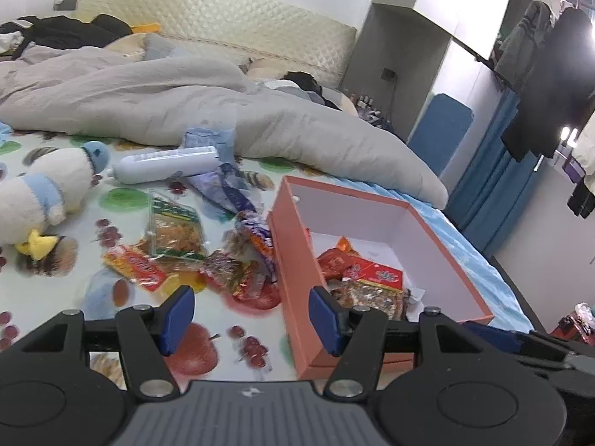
Is the 100 millimetres opening of the gripper wide enough for the white bottle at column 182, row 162? Return JSON.
Answer: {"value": true}
If the gripper picked up the pink box at column 311, row 214, would it bring it closer to the camera or farther from the camera to place it at the plush duck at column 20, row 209? Return JSON.
Answer: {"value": "closer"}
Look at the plush duck: is the white bottle to its left or its right in the photo? Return JSON.
Answer: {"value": "right"}
Going by the photo, to move the plush duck to where the pink box at column 311, row 214 is, would you go right or left? Return JSON.
Answer: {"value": "right"}
